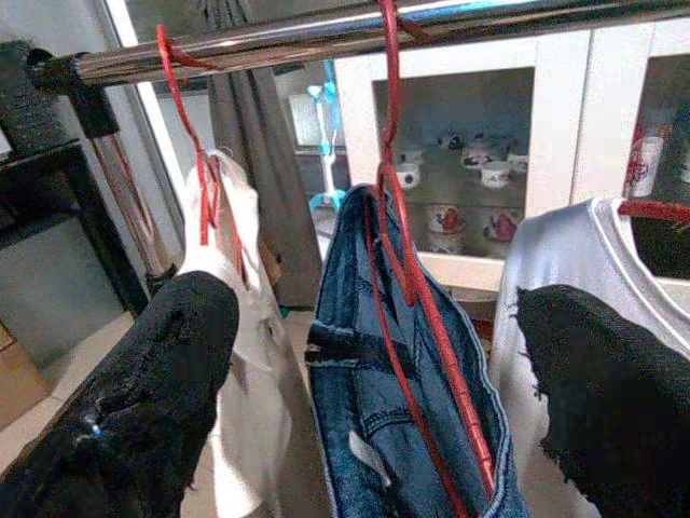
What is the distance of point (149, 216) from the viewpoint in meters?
0.39

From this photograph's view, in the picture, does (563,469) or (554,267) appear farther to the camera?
(554,267)

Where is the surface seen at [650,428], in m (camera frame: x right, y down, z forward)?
(0.046, 0.027, 0.066)

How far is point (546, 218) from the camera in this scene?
0.29 metres

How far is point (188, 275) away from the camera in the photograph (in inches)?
3.52

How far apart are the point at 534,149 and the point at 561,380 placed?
0.63m

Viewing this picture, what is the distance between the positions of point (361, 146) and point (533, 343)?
2.324 ft

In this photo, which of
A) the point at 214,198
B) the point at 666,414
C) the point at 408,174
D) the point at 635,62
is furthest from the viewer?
the point at 408,174

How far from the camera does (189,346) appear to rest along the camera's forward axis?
0.07 m

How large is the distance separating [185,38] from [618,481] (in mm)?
254

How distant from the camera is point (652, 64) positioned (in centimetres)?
53.2

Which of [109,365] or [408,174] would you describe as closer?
[109,365]

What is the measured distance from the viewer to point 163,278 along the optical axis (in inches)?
16.15

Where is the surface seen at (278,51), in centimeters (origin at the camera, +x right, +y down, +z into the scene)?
(-3.3, -9.7, 20.9)

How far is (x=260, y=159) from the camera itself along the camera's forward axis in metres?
1.22

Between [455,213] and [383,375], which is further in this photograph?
[455,213]

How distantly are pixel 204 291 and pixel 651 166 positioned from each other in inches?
27.82

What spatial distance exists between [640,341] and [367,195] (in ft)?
0.88

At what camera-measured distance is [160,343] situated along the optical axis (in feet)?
0.23

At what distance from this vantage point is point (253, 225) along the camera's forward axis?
0.34 m

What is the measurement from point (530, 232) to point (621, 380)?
0.790 ft

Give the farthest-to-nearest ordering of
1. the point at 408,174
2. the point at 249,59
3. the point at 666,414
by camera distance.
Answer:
the point at 408,174 → the point at 249,59 → the point at 666,414

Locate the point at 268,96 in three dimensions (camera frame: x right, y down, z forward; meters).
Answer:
(-0.206, -0.417, 1.160)
